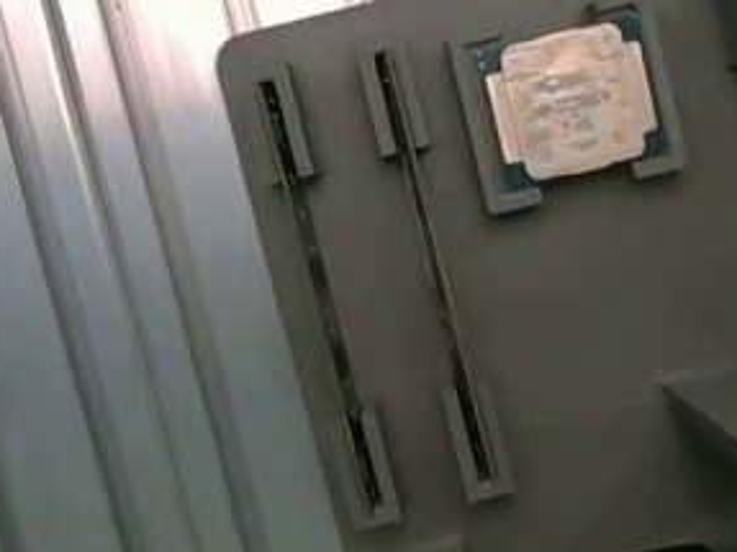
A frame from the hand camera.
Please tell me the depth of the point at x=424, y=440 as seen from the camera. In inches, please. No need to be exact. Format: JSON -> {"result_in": 13}
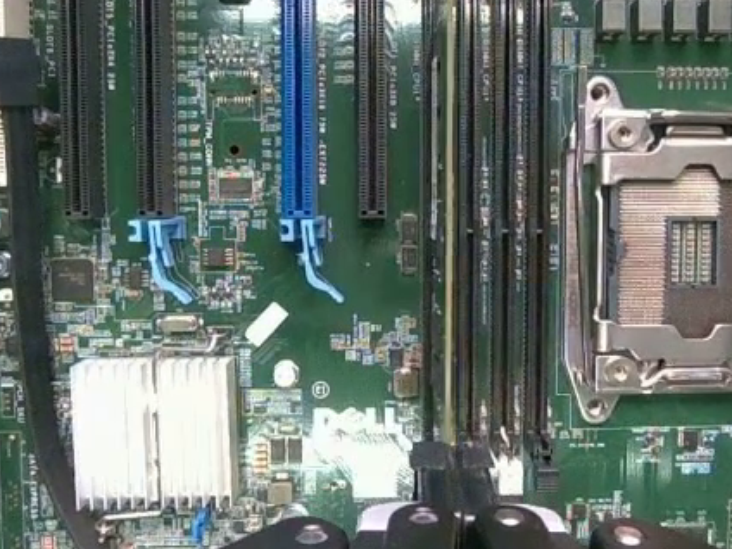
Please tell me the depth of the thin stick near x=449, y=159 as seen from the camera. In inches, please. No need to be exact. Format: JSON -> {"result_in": 8}
